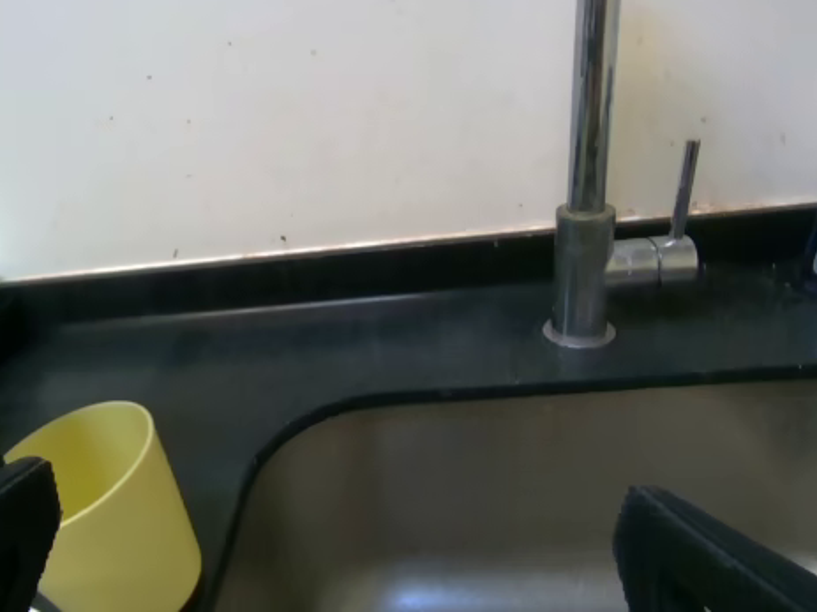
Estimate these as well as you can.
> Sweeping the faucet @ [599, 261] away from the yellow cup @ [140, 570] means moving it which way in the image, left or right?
Right.
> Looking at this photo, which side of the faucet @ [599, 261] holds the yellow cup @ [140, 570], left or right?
Left.
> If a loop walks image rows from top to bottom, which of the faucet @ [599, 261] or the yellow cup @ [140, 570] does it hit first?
The faucet.
